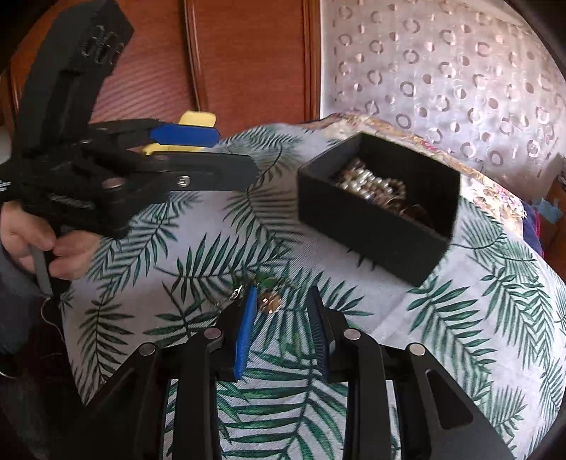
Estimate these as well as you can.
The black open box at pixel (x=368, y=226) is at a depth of 151 mm.
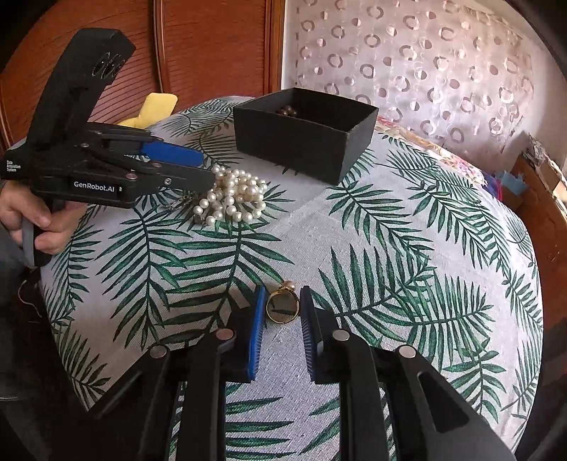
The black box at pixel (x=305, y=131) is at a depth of 175 mm.
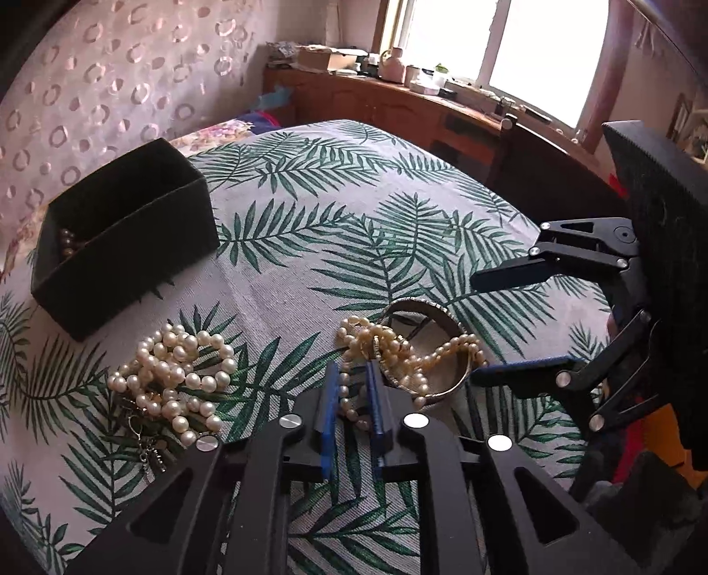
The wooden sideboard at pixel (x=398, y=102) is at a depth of 1084 mm.
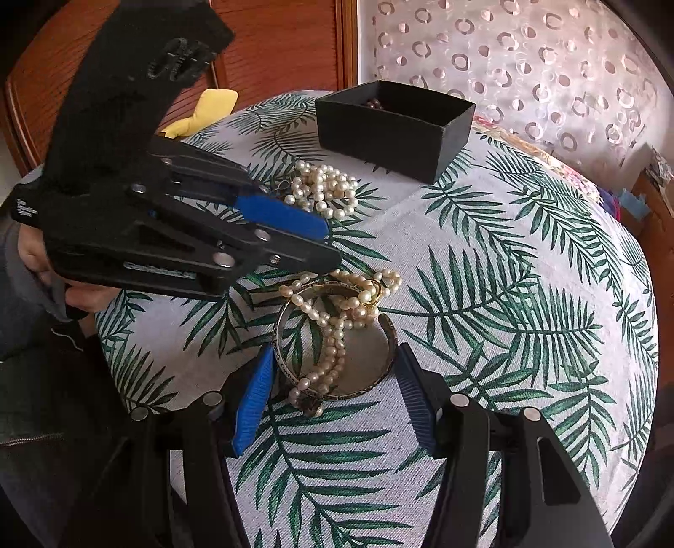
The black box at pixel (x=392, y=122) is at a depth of 178 mm.
